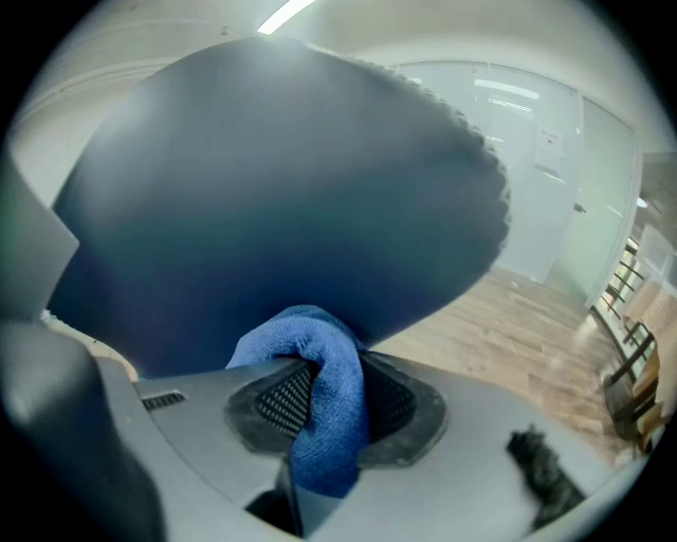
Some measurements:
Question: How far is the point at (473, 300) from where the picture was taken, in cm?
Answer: Around 98.7 cm

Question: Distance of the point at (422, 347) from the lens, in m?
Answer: Around 0.708 m

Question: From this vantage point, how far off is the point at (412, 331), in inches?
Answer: Around 31.5 in

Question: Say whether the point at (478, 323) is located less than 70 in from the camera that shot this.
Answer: Yes

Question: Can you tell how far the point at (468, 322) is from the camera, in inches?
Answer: Around 32.2 in

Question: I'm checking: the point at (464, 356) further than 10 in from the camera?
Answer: Yes

